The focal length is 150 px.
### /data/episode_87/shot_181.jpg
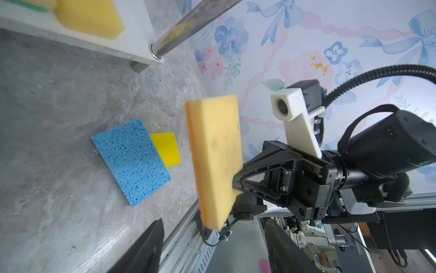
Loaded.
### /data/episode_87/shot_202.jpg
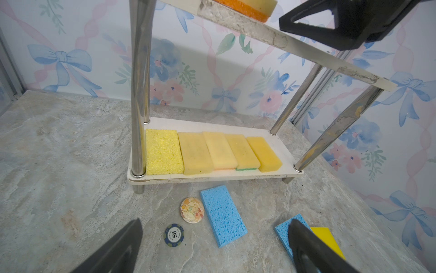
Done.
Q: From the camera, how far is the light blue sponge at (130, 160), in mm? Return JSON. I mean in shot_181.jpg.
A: {"result_mm": 254}
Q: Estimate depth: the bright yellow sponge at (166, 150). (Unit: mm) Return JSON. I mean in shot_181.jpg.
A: {"result_mm": 329}
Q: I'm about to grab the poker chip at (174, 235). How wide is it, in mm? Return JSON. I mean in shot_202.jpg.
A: {"result_mm": 39}
